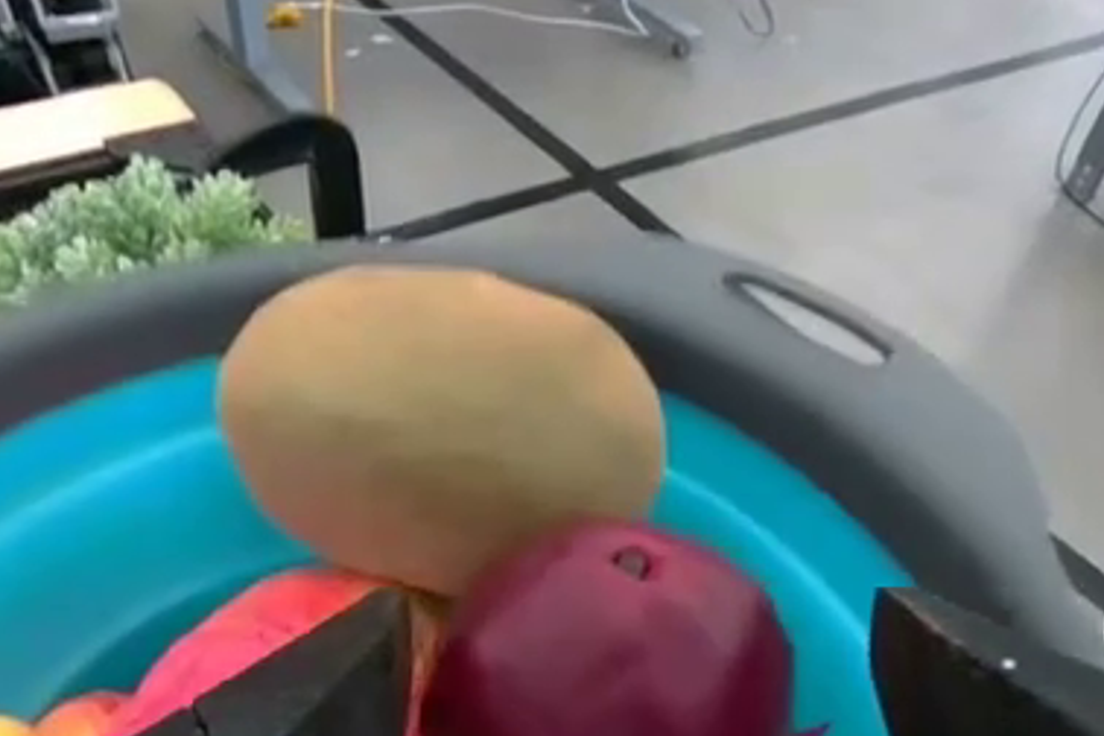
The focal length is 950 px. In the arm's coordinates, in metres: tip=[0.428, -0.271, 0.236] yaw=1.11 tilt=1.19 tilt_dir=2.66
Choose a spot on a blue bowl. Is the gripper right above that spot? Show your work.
Blue bowl: pixel (836, 343)
Where the gripper would land: (638, 623)
Gap right in the picture ~ 0.042 m
Gap up in the picture ~ 0.070 m
Picture right, in the arm's axes = (cos(yaw), sin(yaw)) = (cos(1.11), sin(1.11)) = (0.445, 0.896)
Picture up, in the arm's axes = (-sin(yaw), cos(yaw)) = (-0.896, 0.445)
Move = gap right * picture right + gap up * picture up = 0.042 * (0.445, 0.896) + 0.070 * (-0.896, 0.445) = (-0.044, 0.069) m
New position = tip + move = (0.428, -0.271) + (-0.044, 0.069) = (0.384, -0.202) m
Distance to move = sqrt((-0.044)**2 + 0.069**2) = 0.082 m
Lined up (within 0.02 m)? 0.082 >= 0.02, so no
